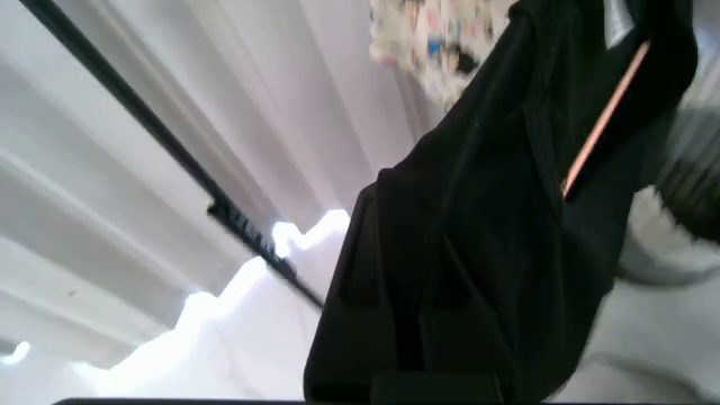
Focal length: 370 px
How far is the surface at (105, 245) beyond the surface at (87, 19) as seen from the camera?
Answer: 37.7 cm.
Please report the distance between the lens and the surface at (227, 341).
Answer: 120.3 cm.
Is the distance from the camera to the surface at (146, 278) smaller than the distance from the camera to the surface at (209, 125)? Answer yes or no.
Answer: No.
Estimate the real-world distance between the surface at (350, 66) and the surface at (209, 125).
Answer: 39.8 cm.
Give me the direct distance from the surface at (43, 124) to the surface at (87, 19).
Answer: 26.0 cm.
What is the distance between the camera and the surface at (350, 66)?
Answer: 95.2 cm.
